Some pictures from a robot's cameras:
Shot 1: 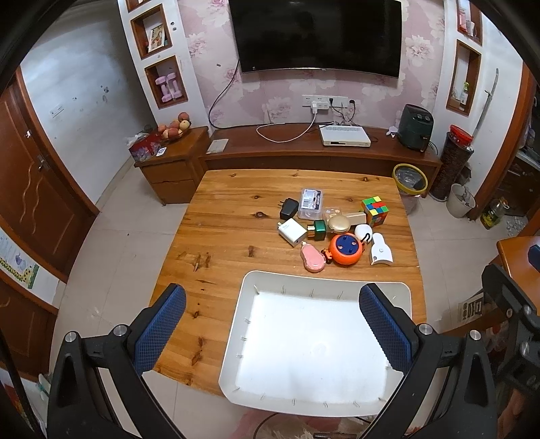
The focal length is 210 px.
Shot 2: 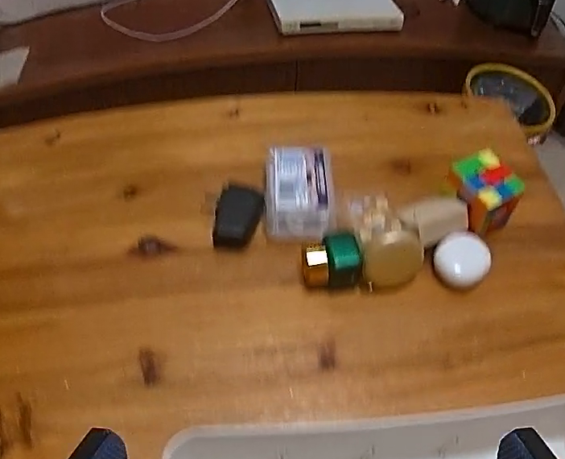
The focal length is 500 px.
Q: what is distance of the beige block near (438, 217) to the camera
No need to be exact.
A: 16in
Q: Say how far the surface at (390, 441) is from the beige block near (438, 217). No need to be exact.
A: 8in
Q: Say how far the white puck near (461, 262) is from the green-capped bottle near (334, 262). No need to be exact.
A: 4in
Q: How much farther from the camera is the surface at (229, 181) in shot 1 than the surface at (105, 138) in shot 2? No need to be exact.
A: 6in
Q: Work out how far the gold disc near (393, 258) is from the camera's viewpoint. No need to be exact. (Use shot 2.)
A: 15in
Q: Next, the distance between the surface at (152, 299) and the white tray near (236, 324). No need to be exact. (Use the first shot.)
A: 10in
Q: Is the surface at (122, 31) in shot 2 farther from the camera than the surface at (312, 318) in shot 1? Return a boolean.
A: True
